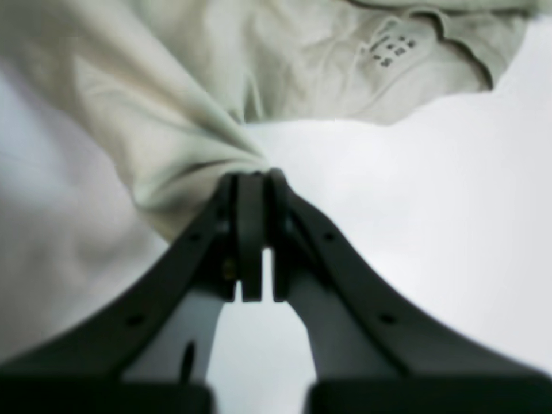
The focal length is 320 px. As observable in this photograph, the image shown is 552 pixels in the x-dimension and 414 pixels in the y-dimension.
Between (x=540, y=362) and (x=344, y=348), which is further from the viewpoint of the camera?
(x=540, y=362)

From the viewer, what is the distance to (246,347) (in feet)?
0.585

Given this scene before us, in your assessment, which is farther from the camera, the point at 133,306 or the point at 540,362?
the point at 540,362

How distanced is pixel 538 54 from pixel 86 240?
1.182ft

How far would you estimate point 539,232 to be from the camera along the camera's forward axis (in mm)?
246

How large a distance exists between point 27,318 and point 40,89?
0.398 feet

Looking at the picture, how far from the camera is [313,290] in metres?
0.080

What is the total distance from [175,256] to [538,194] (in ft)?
0.937

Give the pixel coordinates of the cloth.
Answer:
(181, 103)

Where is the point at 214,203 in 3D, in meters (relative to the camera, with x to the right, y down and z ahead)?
(-0.019, -0.001, 0.098)

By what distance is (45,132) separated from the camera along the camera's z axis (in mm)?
164

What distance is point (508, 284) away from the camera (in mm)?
233

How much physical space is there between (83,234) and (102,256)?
15 millimetres

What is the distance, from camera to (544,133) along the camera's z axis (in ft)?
0.843

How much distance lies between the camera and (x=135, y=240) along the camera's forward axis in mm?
171

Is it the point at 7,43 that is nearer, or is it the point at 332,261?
the point at 332,261

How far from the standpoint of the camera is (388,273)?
20.8cm

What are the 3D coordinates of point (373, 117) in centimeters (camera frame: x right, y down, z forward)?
(6.3, -5.8, 20.9)

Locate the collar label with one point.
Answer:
(391, 48)
